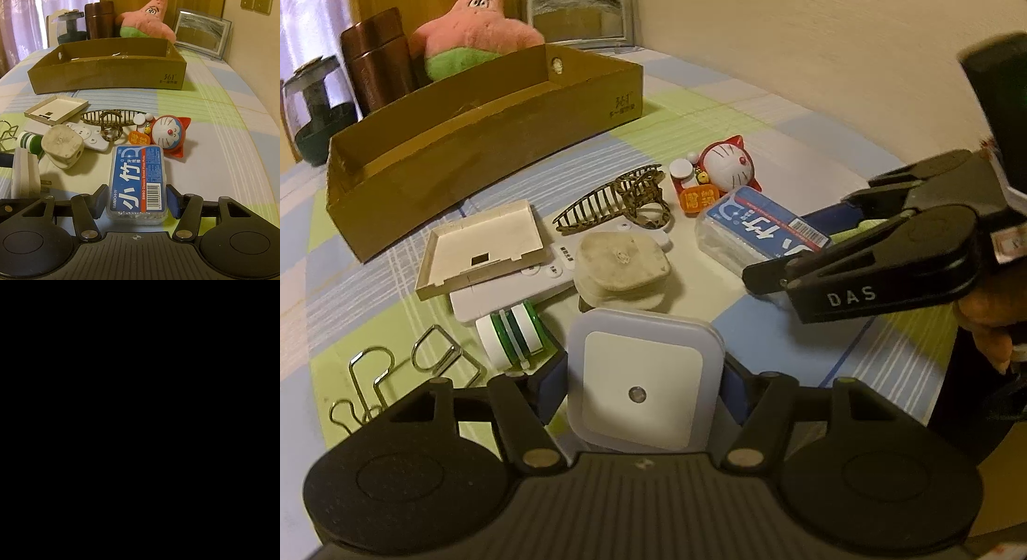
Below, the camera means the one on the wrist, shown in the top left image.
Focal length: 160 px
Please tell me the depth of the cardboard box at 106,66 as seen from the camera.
279mm
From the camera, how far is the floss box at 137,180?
133mm
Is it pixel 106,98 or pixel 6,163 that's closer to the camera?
pixel 6,163
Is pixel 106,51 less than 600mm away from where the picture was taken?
yes
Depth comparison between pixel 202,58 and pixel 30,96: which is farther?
pixel 202,58
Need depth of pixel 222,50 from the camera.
466mm
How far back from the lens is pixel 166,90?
319mm
